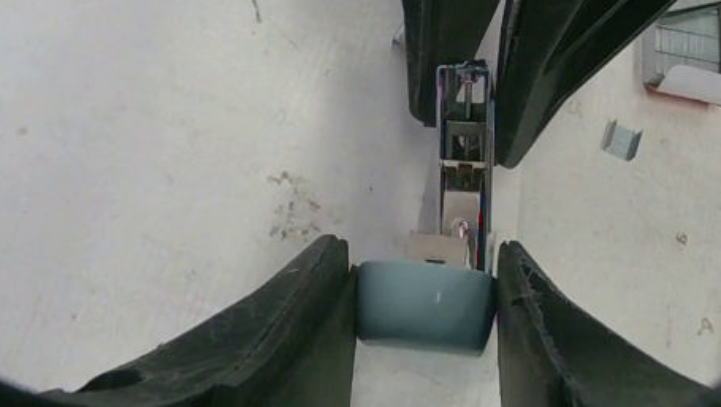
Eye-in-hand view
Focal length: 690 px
What's the range from the camera to pixel 110,388? No need to be exact.
7 centimeters.
For pixel 587,325 and pixel 41,135, which is farther from the camera?
The more distant is pixel 41,135.
At what distance from the camera does pixel 518,2 appear? No need to be exact.
Somewhere near 17 centimeters.
What's the 3D distance pixel 457,64 to pixel 577,43? No need to be exact.
About 4 centimeters.
Checking: how far is pixel 457,64 from my camera right now? No need to be exact.
About 22 centimeters from the camera.
Where along the depth axis is pixel 0,303, counting from the camera? No need to be exact.
Somewhere near 25 centimeters.
does the camera sit more than 38 centimeters from pixel 577,43
(yes/no)
No.
